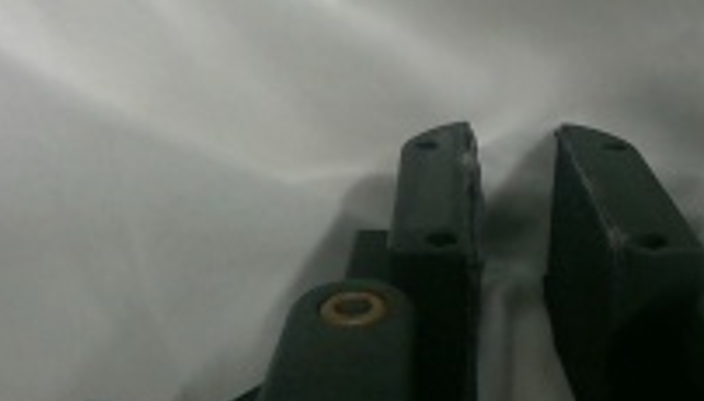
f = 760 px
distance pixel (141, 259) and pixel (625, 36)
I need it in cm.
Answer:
about 9.3 cm
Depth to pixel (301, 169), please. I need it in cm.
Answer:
about 12.6 cm
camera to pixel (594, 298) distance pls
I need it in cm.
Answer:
about 8.2 cm
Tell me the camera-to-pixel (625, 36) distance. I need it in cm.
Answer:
about 13.6 cm
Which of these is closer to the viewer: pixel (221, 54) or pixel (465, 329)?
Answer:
pixel (465, 329)
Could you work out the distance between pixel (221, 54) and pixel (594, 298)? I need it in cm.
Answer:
about 8.1 cm
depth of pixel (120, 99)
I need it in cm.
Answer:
about 13.2 cm
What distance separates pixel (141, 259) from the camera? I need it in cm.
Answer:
about 11.9 cm
